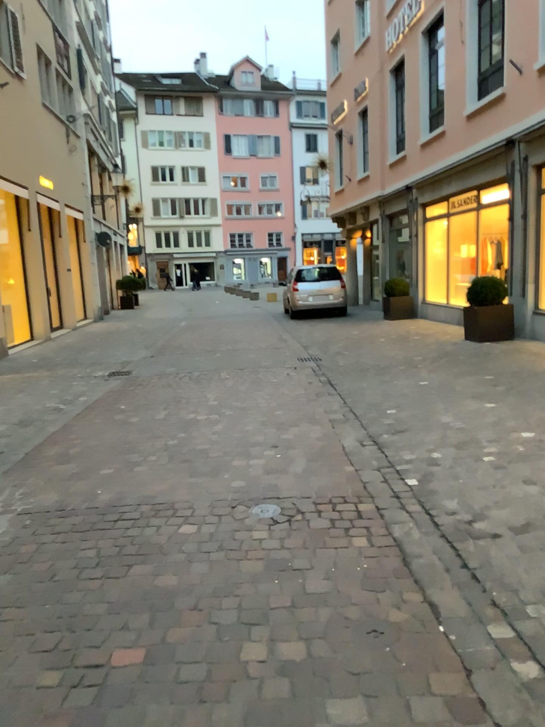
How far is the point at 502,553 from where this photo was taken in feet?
8.89

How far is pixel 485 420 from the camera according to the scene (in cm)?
488

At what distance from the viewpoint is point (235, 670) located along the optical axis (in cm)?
200

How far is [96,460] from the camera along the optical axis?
4398mm

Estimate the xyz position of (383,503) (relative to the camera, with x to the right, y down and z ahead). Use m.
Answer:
(0.64, 0.84, 3.43)

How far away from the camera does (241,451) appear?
448cm

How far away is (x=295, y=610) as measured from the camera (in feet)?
7.71

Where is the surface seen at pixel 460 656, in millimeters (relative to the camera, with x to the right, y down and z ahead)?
(644, 1027, 2047)

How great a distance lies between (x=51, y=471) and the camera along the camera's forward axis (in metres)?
4.23

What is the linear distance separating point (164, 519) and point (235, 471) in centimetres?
85

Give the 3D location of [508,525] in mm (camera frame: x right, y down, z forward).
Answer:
(1182, 848, 2990)

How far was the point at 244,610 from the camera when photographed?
2361mm

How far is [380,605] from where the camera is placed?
2.37 metres

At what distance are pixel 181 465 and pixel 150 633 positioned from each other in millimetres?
1998

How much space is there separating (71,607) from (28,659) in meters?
0.33

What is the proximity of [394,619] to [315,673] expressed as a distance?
0.44 metres

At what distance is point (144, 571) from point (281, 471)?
1.47 m
